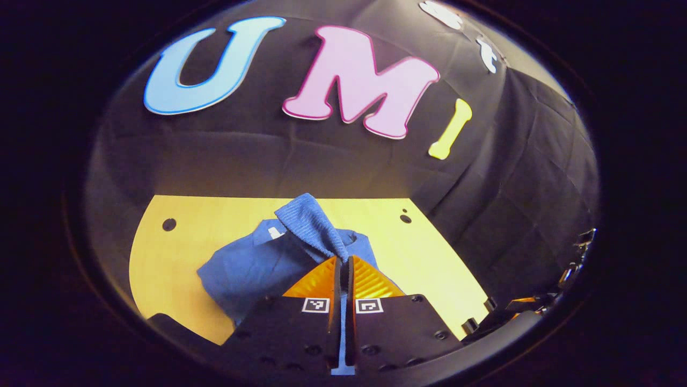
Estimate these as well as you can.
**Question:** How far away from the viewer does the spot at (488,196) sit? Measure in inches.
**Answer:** 31.1 in

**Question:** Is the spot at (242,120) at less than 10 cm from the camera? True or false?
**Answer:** false

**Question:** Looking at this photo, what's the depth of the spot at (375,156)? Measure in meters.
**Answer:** 0.529 m

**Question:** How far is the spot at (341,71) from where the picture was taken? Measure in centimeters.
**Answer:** 28.6 cm

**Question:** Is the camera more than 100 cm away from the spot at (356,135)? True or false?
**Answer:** false

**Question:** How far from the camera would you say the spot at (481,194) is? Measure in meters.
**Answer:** 0.784 m

